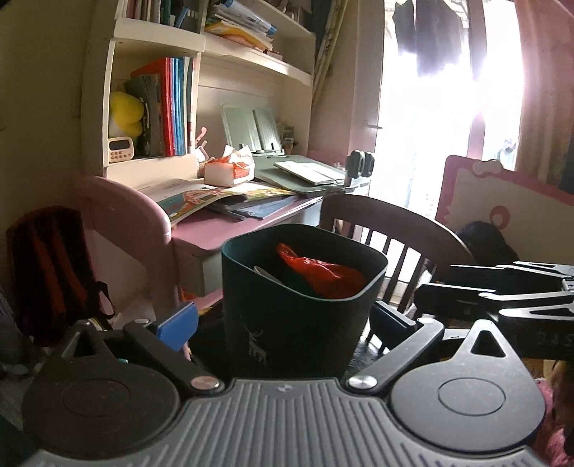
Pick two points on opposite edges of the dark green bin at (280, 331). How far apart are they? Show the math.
True size ≈ 22.1 cm
Edge pixels: (223, 302), (375, 299)
Size in the image = √((375 - 223)² + (302 - 299)²) = 152 px
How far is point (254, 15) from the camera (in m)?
0.709
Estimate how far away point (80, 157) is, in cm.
59.6
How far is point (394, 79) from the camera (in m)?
1.351
